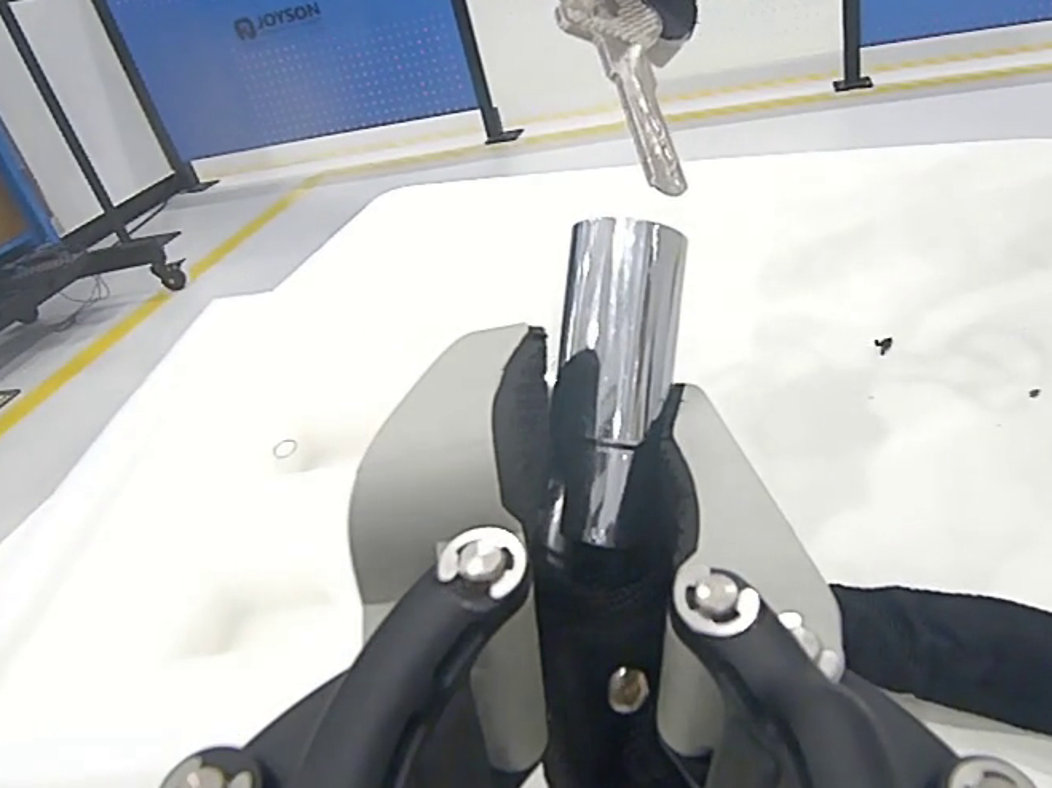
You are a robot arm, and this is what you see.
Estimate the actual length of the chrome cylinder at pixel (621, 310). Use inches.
2.0 inches
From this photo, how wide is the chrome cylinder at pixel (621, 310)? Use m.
0.018 metres
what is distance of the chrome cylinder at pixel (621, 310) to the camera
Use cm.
11.8 centimetres
